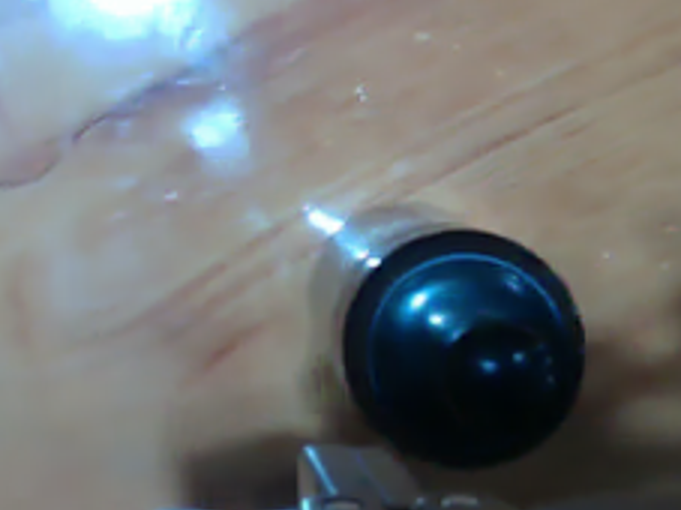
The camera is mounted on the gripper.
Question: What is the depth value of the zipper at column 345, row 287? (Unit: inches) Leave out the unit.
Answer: not in this picture

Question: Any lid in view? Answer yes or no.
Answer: yes

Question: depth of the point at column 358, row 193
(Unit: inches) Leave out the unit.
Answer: 19.0

